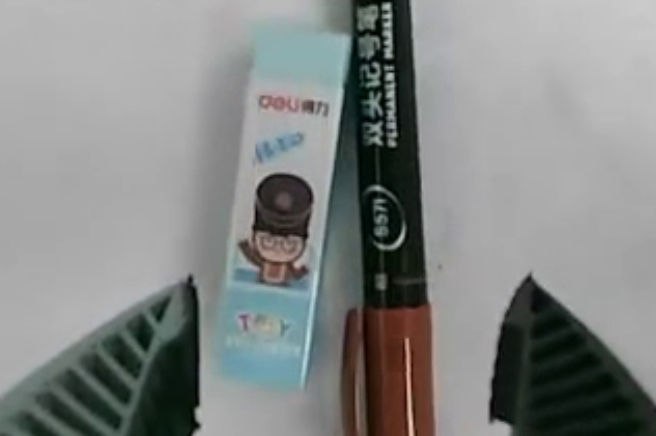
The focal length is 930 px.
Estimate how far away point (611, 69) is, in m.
0.169
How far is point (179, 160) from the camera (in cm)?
17.6
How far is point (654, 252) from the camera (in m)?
0.168
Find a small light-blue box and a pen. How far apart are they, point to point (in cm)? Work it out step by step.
Small light-blue box: at (299, 71), depth ≈ 16.0 cm
Pen: at (387, 337), depth ≈ 16.3 cm
Offset in the image plane ≈ 4.9 cm
Depth offset = 16.3 - 16.0 = 0.3 cm
Straight-line distance = sqrt(offset in the image plane^2 + depth offset^2) = sqrt(4.9^2 + 0.3^2) = 4.9 cm
